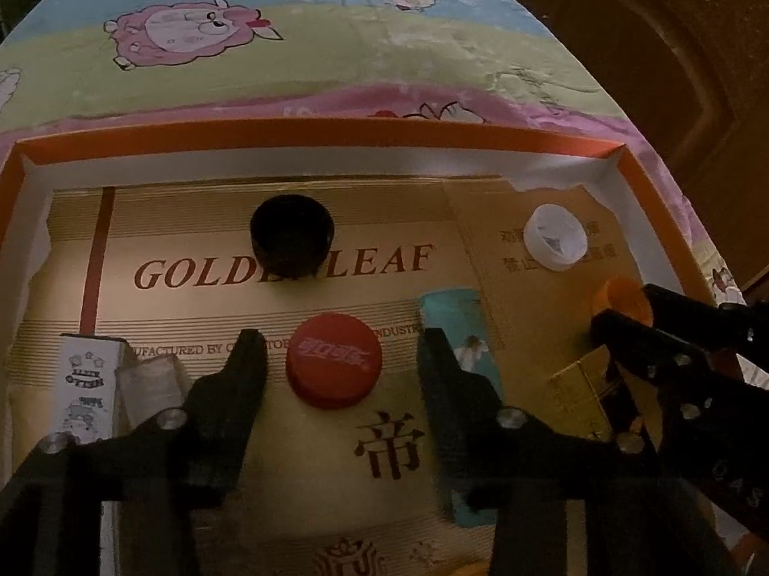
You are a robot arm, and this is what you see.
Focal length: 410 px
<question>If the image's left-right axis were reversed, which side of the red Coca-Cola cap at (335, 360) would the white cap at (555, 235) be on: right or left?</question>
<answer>left</answer>
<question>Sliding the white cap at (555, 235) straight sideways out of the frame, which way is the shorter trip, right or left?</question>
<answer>right</answer>
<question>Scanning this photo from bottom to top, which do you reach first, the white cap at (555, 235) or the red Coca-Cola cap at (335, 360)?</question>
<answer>the red Coca-Cola cap</answer>
